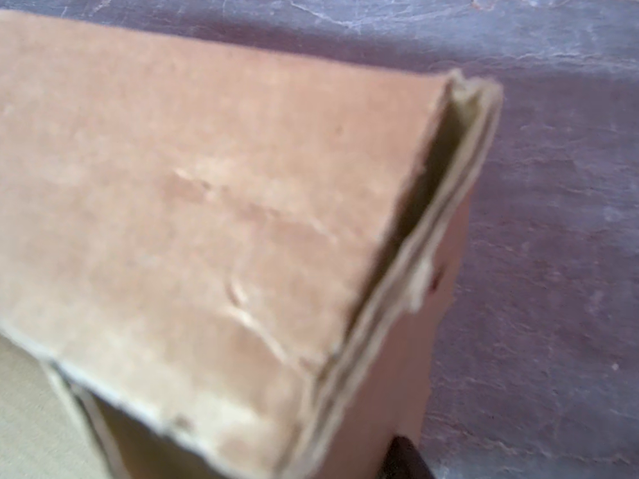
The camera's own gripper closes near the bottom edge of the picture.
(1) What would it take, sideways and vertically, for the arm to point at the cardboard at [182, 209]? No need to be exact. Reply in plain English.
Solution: Lining the jaws up with the cardboard at [182, 209] requires a translation of 2 cm left and 6 cm up.
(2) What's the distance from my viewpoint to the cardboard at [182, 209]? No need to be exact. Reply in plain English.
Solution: From where the picture was taken, the cardboard at [182, 209] is about 6 cm away.
